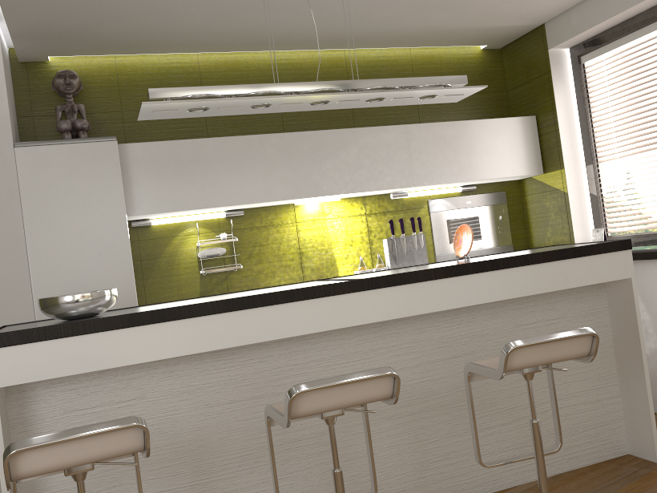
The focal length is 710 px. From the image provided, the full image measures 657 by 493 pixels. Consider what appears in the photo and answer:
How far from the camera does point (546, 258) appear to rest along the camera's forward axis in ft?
11.1

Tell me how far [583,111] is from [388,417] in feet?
9.18

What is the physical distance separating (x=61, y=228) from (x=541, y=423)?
9.07 feet

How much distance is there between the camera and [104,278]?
4044 millimetres

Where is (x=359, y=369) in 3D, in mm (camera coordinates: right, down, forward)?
(143, 563, 3273)

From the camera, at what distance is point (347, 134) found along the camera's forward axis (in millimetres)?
4678

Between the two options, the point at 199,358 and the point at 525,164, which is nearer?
the point at 199,358

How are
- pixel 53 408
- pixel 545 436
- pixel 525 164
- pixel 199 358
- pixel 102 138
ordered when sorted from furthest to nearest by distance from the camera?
pixel 525 164 → pixel 102 138 → pixel 545 436 → pixel 199 358 → pixel 53 408

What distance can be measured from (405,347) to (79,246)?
6.31ft

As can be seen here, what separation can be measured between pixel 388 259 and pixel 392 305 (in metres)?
1.85

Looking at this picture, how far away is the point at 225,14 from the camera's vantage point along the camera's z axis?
400 centimetres

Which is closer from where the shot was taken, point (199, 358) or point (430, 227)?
point (199, 358)

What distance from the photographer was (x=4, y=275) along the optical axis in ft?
12.8

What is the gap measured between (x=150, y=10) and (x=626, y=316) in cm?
297

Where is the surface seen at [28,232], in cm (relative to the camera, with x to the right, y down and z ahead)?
(-163, -8, 394)

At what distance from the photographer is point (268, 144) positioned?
4.51m

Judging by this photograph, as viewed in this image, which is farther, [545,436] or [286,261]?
[286,261]

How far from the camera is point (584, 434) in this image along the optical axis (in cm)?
364

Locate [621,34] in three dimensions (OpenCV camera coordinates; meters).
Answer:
(1.88, -1.36, 4.46)

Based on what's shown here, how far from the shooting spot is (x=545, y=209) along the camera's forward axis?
520 centimetres

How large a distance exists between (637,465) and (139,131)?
3487 millimetres

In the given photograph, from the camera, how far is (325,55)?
16.5 ft

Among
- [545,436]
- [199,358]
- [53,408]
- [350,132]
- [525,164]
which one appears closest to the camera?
[53,408]
